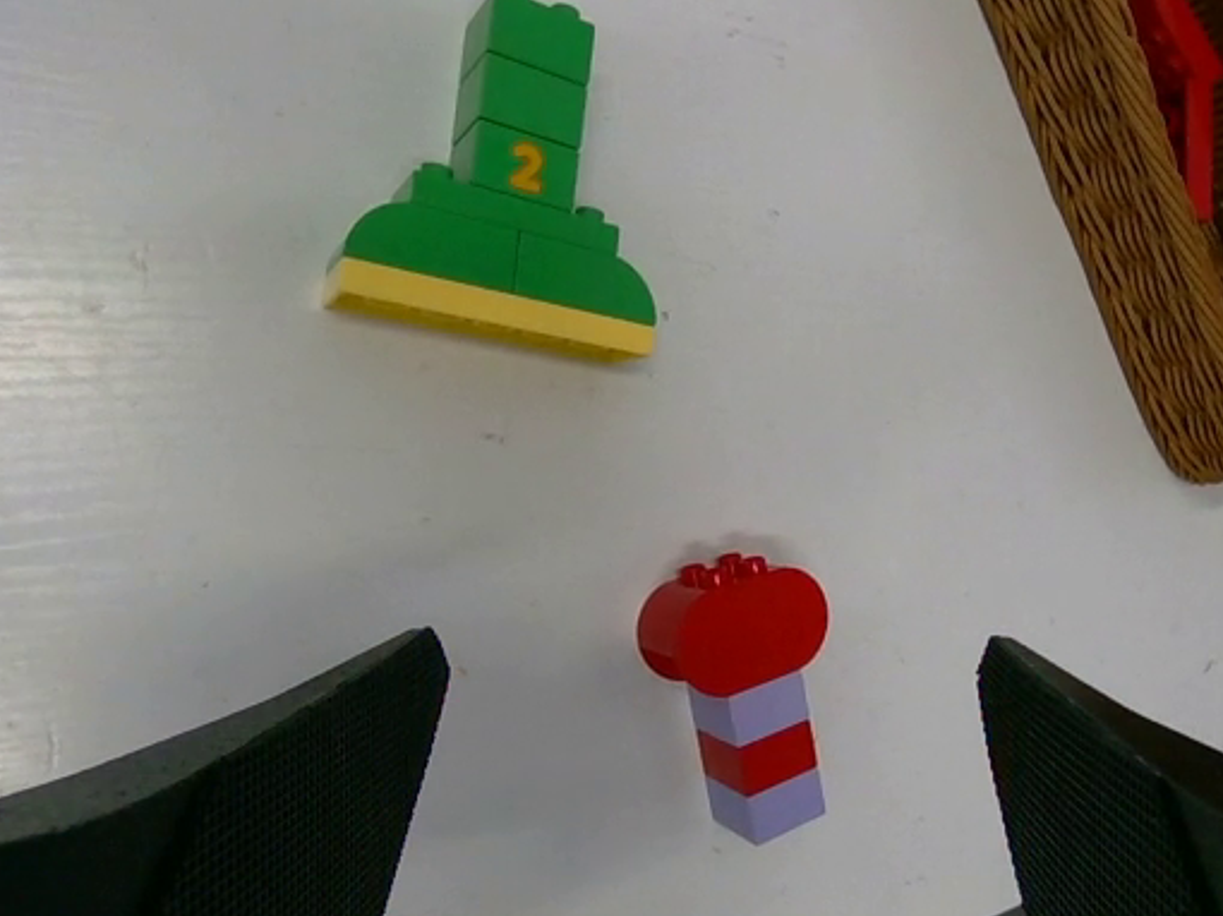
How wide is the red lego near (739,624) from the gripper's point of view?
Approx. 4.3 cm
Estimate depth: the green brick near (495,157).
Approx. 26.9 cm
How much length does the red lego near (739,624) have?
Approx. 6.7 cm
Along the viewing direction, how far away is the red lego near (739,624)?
Approx. 32.0 cm
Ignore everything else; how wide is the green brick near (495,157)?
Approx. 1.8 cm
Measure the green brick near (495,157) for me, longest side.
Approx. 3.5 cm
